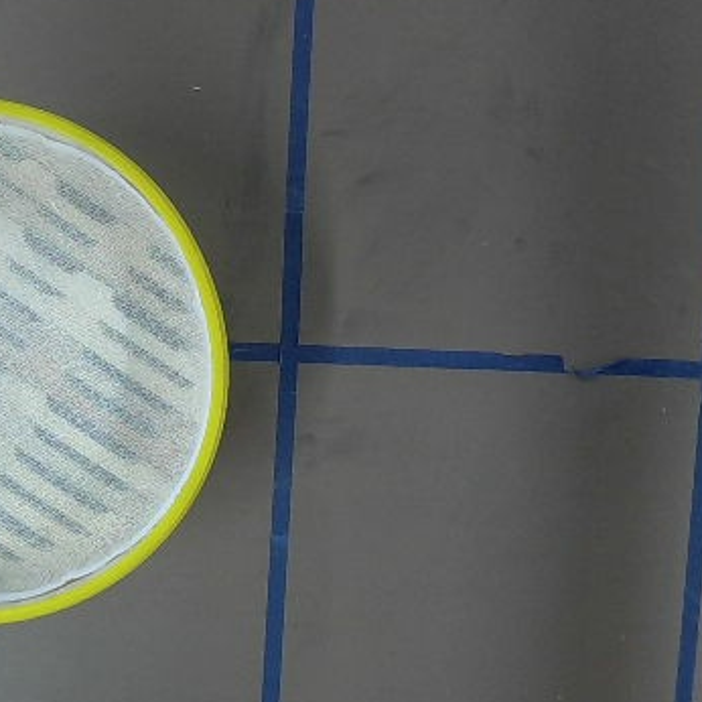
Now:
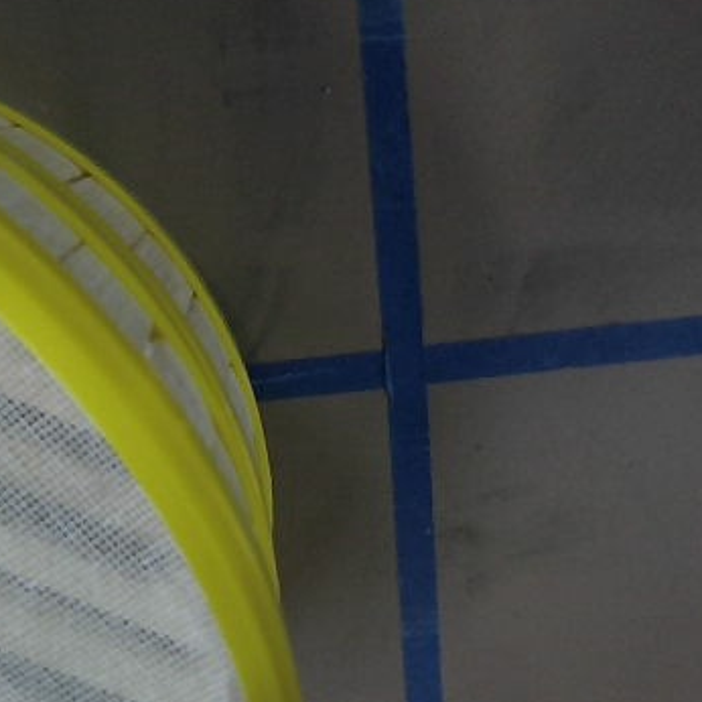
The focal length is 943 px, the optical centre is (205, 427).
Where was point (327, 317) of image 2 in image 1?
[257, 325]
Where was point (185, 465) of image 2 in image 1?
[217, 299]
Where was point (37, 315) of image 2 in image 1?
[185, 246]
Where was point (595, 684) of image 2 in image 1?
[364, 527]
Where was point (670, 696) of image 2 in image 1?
[399, 539]
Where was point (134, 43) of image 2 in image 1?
[192, 197]
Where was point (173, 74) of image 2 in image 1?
[206, 211]
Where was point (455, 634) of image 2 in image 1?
[299, 490]
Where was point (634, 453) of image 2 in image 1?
[387, 409]
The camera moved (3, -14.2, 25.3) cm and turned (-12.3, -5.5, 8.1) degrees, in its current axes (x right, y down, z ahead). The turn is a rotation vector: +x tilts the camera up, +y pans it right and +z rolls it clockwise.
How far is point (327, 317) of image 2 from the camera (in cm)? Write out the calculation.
In image 1: (257, 325)
Lens distortion: small
Without the rotation = (257, 325) rotated by (12.3, 5.5, -8.1) degrees = (323, 97)
Shift in y = 97 - 317 = -220 px
Pixels from centre = 97 - 427 = -330 px
Depth = (focal length · move down - pixels from centre · move ahead) / shift = (943 · (-14.2) - (-330) · 25.3) / (-220) = (-13390.6 - (-8349)) / (-220) = -5041.6 / (-220) = 22.9 cm
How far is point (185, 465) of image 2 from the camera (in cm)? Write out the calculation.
In image 1: (217, 299)
Lens distortion: small
Without the rotation = (217, 299) rotated by (12.3, 5.5, -8.1) degrees = (277, 75)
Shift in y = 75 - 465 = -390 px
Pixels from centre = 75 - 427 = -352 px
Depth = (focal length · move down - pixels from centre · move ahead) / shift = (943 · (-14.2) - (-352) · 25.3) / (-390) = (-13390.6 - (-8905.6)) / (-390) = -4485 / (-390) = 11.5 cm
